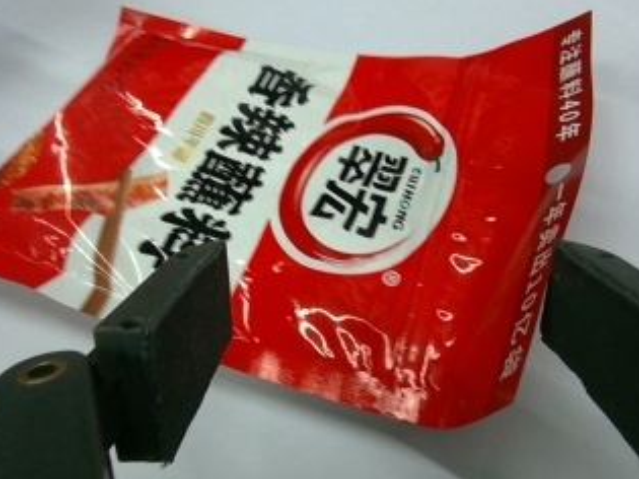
**Say how far the red seasoning pouch near (x=327, y=216) is from the spot at pixel (x=193, y=380). No need to be exact. Spell it out.**
Eight centimetres.

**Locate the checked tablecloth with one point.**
Checked tablecloth not visible.

**Guess how far the spot at pixel (x=282, y=260) is from the lens. No need to be exact. Spell it out.**
Fourteen centimetres.

